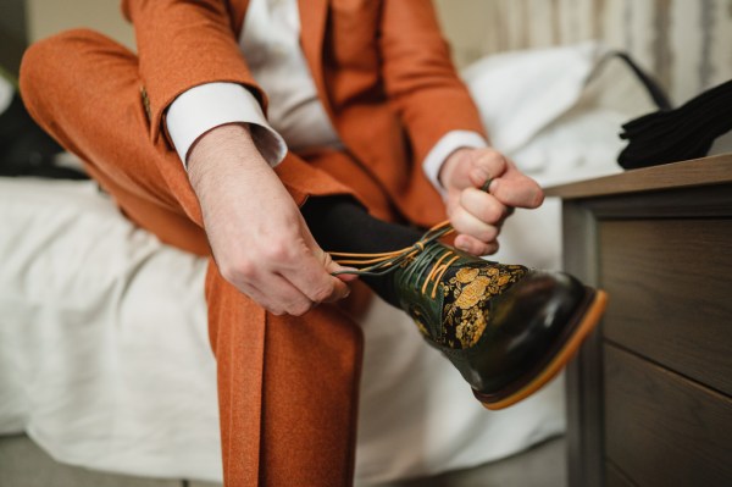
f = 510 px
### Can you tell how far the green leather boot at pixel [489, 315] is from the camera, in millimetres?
The camera is 428 millimetres from the green leather boot at pixel [489, 315].

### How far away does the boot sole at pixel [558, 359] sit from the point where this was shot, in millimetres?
I'd estimate 401 millimetres.

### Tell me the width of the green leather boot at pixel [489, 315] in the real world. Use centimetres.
Around 10.2 centimetres across.

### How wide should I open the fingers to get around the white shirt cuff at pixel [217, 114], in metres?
Maybe 0.113 metres.

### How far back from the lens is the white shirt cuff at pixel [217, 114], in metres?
Roughly 0.471 metres.

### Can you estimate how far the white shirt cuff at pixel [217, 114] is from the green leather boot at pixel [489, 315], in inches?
Just about 12.1 inches.

